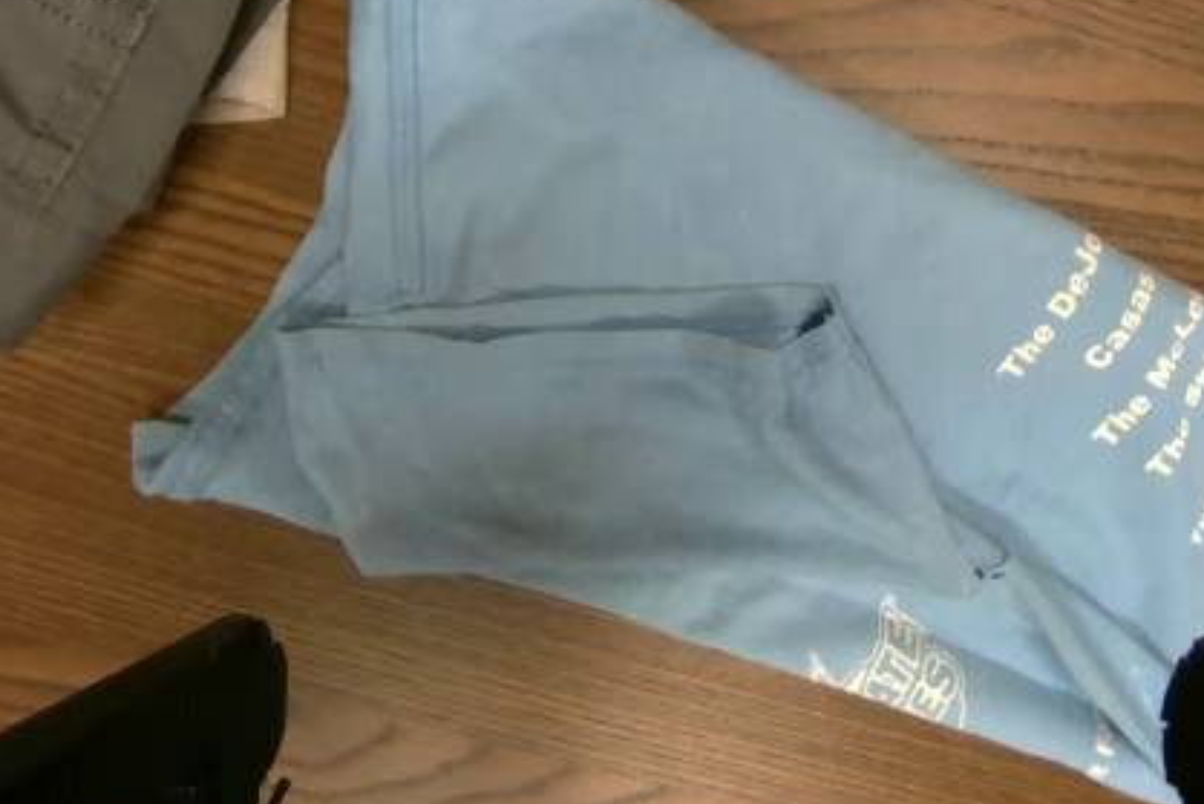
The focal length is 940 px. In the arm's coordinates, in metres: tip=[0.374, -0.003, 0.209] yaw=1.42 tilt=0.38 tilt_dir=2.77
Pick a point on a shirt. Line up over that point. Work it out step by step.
Shirt: pixel (672, 396)
Spot straight below the gripper: (673, 389)
Offset right in the picture ≈ 0.000 m
Offset up in the picture ≈ -0.002 m
Picture right, in the arm's axes = (cos(yaw), sin(yaw)) = (cos(1.42), sin(1.42)) = (0.150, 0.989)
Picture up, in the arm's axes = (-sin(yaw), cos(yaw)) = (-0.989, 0.150)
Move = offset right × picture right + offset up × picture up = 0.000 × (0.150, 0.989) + (-0.002) × (-0.989, 0.150) = (0.002, 0.000) m
Target = tip + move = (0.374, -0.003) + (0.002, 0.000) = (0.376, -0.003) m
Distance to move = √(0.002² + 0.000²) = 0.002 m
Lined up before moving (within 0.02 m)? 0.002 < 0.02, so yes
